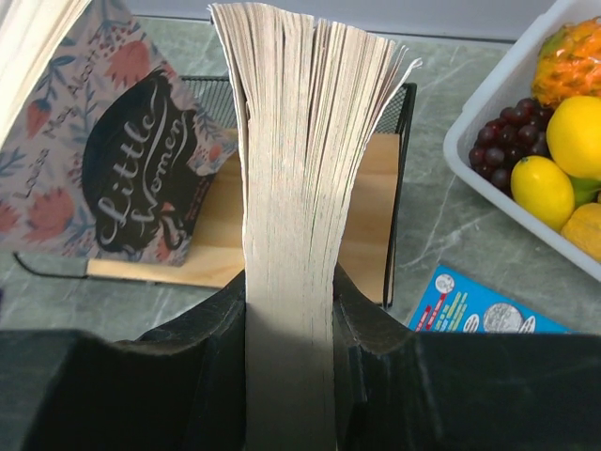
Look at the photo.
Measured from the camera, the point at (514, 195) is 41 cm away.
By my estimate, the point at (320, 160) is 10 cm from the camera.
Out of the point at (541, 104) and the point at (99, 181), the one further from the camera is the point at (541, 104).
